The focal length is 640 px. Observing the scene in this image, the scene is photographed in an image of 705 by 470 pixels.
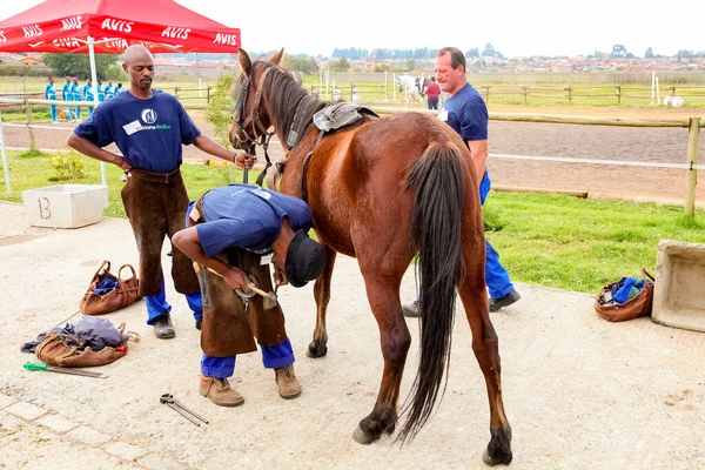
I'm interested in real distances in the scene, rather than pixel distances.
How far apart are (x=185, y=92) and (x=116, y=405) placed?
3577 centimetres

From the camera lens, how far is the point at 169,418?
3482 mm

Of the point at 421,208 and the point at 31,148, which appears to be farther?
the point at 31,148

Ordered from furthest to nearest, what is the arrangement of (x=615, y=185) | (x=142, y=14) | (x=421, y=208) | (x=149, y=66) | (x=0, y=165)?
(x=0, y=165) → (x=615, y=185) → (x=142, y=14) → (x=149, y=66) → (x=421, y=208)

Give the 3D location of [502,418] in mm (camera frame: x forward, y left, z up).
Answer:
(3061, -720, -884)

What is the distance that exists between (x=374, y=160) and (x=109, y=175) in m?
9.74

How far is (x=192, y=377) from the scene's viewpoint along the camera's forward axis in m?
3.99

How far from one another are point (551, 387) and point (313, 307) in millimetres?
2117

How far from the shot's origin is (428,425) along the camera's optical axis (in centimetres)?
338

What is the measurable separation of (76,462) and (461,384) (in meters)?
2.13

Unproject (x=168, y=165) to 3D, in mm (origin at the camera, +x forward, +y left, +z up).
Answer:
(4582, 1324, 503)

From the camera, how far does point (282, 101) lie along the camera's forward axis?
4379mm

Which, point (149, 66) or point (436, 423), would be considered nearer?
point (436, 423)

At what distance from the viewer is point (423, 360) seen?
9.71ft

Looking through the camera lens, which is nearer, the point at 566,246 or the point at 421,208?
the point at 421,208

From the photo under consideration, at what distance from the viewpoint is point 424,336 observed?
9.65ft

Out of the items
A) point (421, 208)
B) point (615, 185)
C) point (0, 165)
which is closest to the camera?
point (421, 208)

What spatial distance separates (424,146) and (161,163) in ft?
7.43

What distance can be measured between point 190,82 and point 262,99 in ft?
176

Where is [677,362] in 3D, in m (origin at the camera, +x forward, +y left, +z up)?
(3.98, -2.03, -0.80)

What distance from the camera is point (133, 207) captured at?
456cm

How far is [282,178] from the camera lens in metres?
3.96

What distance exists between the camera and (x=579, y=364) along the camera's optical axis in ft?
13.2
